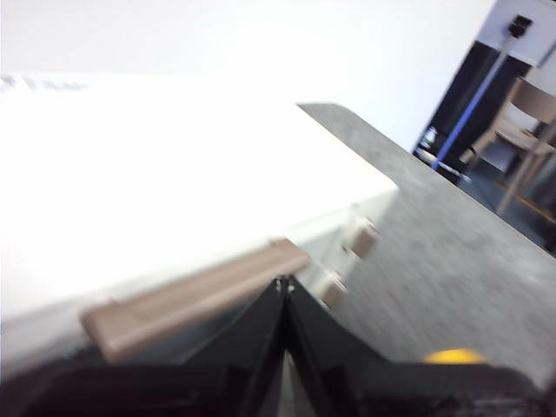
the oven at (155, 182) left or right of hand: Left.
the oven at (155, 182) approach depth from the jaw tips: 142 mm.
